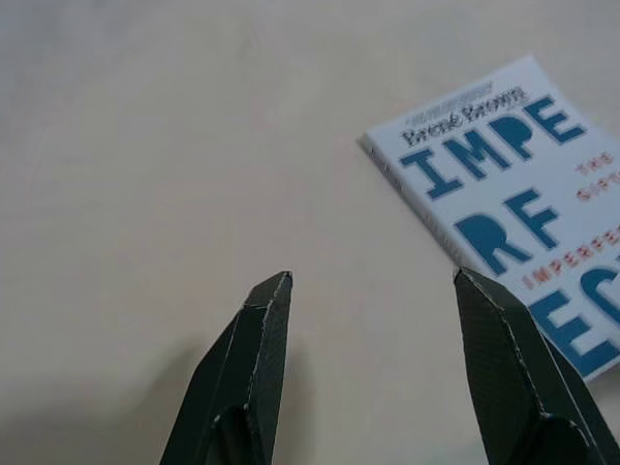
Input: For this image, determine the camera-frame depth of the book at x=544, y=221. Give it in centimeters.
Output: Measured from the camera, the book at x=544, y=221 is 24.1 cm away.
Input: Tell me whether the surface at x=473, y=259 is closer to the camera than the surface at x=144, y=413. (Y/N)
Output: N
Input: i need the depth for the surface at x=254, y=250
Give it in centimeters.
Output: The surface at x=254, y=250 has a depth from the camera of 22.6 cm.
